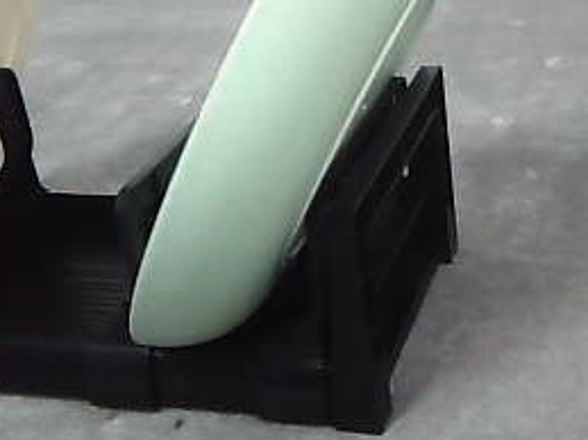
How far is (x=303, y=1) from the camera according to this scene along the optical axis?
24.3 centimetres

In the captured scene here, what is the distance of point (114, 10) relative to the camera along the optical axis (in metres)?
0.762

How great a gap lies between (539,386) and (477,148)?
0.190 meters

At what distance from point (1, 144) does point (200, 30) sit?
27.3 centimetres

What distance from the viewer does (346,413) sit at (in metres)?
0.321

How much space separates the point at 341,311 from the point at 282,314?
0.098ft

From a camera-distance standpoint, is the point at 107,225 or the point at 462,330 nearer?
the point at 462,330

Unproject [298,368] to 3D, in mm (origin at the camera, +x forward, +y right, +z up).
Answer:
(322, 1, -47)

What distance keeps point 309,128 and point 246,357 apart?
3.95 inches

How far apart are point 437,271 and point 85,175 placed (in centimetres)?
20.4

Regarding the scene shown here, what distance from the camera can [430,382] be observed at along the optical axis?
1.117 ft

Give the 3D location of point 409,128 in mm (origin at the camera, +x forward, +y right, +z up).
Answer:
(339, 38, 30)

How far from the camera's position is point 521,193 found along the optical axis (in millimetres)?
449

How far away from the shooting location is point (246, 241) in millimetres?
267

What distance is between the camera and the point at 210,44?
2.217 feet

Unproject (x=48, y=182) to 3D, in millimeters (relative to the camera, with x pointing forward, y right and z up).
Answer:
(528, -117, 17)

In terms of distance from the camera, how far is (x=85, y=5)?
77.6 cm

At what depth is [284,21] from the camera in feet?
0.792

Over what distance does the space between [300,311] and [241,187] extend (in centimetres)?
8.4

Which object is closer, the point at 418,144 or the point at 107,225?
the point at 418,144
